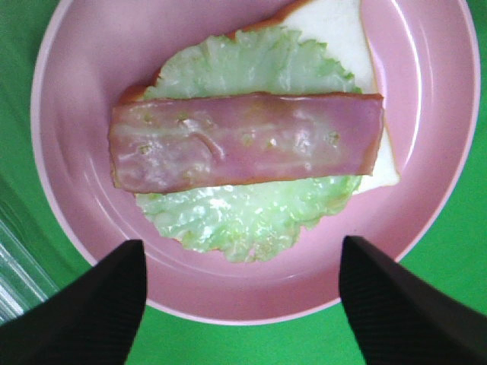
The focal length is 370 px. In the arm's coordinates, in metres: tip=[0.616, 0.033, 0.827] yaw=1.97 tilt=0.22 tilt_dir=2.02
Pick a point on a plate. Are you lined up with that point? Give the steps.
Plate: at (102, 47)
Going straight down, the gripper lands at: (212, 189)
Gap right in the picture ≈ -0.043 m
Gap up in the picture ≈ 0.062 m
Picture right, in the arm's axes = (cos(yaw), sin(yaw)) = (cos(1.97), sin(1.97)) = (-0.389, 0.921)
Picture up, in the arm's axes = (-sin(yaw), cos(yaw)) = (-0.921, -0.389)
Move = gap right × picture right + gap up × picture up = -0.043 × (-0.389, 0.921) + 0.062 × (-0.921, -0.389) = (-0.040, -0.064) m
New position = tip + move = (0.616, 0.033) + (-0.040, -0.064) = (0.576, -0.031) m
Distance to move = √((-0.040)² + (-0.064)²) = 0.075 m
Lined up (within 0.02 m)? 0.075 ≥ 0.02, so no
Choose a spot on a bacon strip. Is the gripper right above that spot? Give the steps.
Bacon strip: at (173, 144)
Going straight down, the gripper lands at: (212, 189)
Gap right in the picture ≈ -0.018 m
Gap up in the picture ≈ 0.023 m
Picture right, in the arm's axes = (cos(yaw), sin(yaw)) = (cos(1.97), sin(1.97)) = (-0.389, 0.921)
Picture up, in the arm's axes = (-sin(yaw), cos(yaw)) = (-0.921, -0.389)
Move = gap right × picture right + gap up × picture up = -0.018 × (-0.389, 0.921) + 0.023 × (-0.921, -0.389) = (-0.014, -0.026) m
New position = tip + move = (0.616, 0.033) + (-0.014, -0.026) = (0.602, 0.007) m
Distance to move = √((-0.014)² + (-0.026)²) = 0.030 m
Lined up (within 0.02 m)? 0.030 ≥ 0.02, so no
